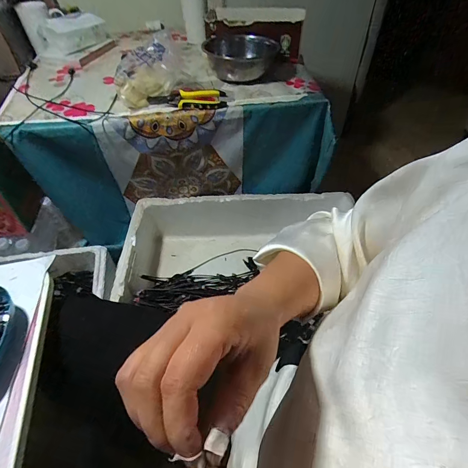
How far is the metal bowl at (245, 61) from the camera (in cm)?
77.9
